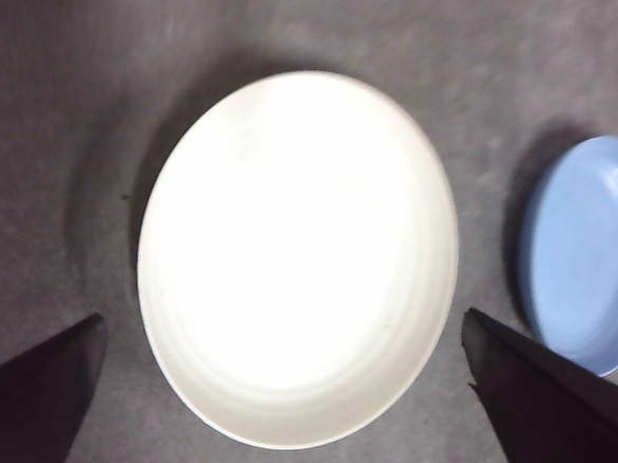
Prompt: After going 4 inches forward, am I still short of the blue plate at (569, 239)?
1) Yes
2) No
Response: 1) Yes

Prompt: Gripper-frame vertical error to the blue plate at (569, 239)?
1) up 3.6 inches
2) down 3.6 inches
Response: 2) down 3.6 inches

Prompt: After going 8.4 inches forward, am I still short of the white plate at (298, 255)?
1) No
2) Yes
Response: 1) No

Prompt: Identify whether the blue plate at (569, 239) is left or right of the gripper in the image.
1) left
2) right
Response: 2) right

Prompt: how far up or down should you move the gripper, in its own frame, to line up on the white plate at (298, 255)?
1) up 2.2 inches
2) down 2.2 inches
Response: 2) down 2.2 inches

